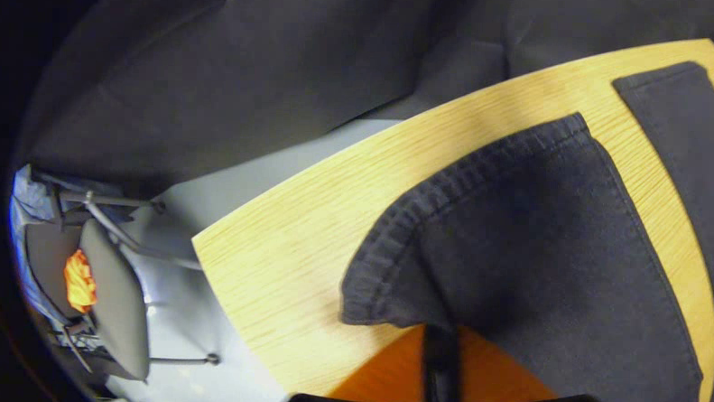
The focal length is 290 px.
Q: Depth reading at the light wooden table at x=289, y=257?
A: 14.6 cm.
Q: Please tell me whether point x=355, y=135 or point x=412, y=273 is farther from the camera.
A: Point x=355, y=135.
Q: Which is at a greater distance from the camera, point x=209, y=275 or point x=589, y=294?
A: Point x=209, y=275.
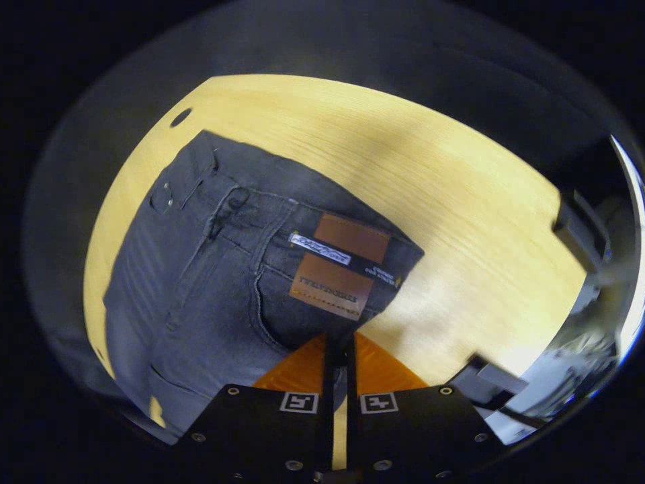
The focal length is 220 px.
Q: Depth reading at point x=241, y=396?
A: 6.1 cm.
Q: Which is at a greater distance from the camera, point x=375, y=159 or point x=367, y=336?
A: Point x=375, y=159.
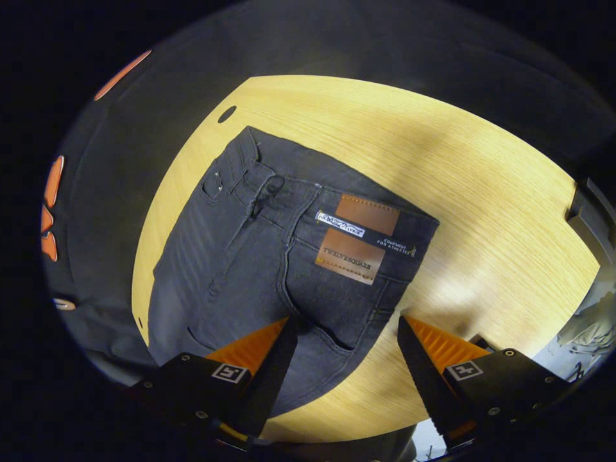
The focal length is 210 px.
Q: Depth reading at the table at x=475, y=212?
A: 11.4 cm.
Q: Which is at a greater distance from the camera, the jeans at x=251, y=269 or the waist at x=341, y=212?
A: The jeans.
